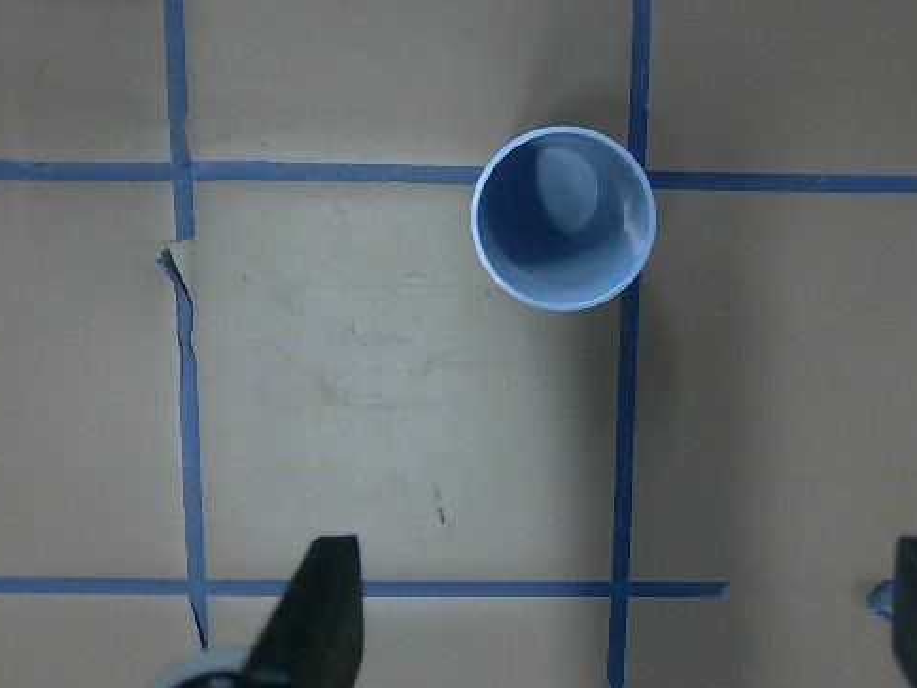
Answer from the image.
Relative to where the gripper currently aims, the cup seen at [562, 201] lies 1.0 centimeters to the left and 4.4 centimeters up.
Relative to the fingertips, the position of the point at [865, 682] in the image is lower.
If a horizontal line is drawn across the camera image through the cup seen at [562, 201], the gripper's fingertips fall below it.
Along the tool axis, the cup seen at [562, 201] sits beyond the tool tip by 32.2 centimeters.
